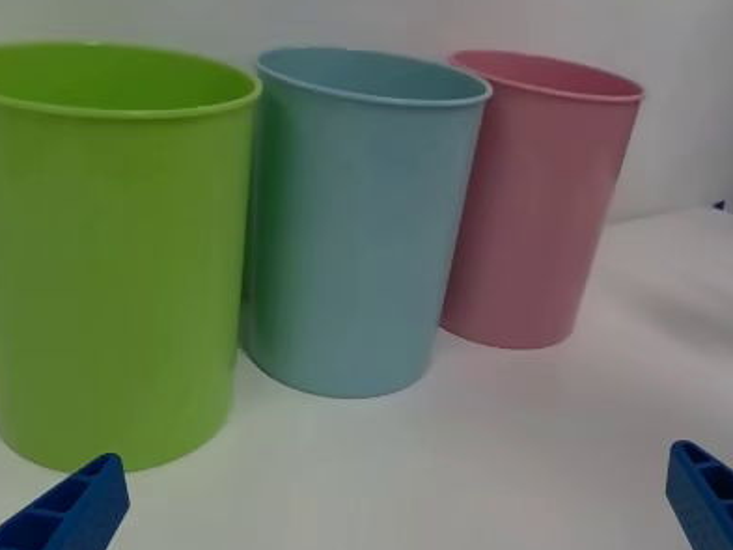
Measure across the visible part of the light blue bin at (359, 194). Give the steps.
Real span ≈ 26.7 cm
Edge pixels: (340, 396), (376, 53)
Span in pixels = √((376 - 340)² + (396 - 53)²) = 345 px
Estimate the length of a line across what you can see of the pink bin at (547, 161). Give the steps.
Real span ≈ 25.9 cm
Edge pixels: (537, 345), (548, 58)
Span in pixels = √((548 - 537)² + (345 - 58)²) = 287 px
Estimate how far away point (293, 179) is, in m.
0.47
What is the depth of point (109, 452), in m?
0.42
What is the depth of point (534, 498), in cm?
46.0
